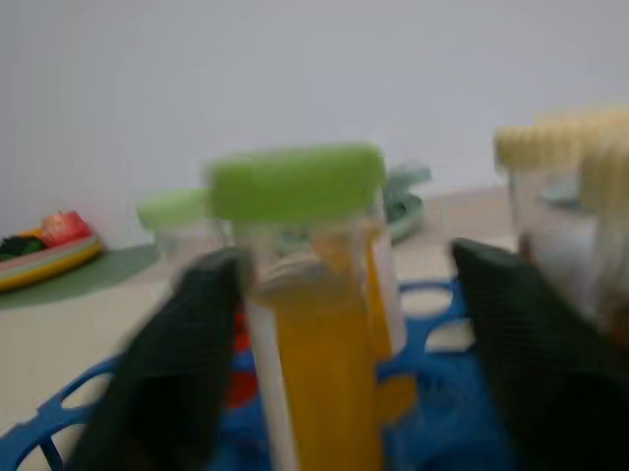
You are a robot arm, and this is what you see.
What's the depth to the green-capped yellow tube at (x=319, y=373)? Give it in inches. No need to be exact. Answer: 3
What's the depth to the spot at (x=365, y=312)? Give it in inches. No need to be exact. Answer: 3
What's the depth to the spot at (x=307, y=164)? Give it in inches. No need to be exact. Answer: 3
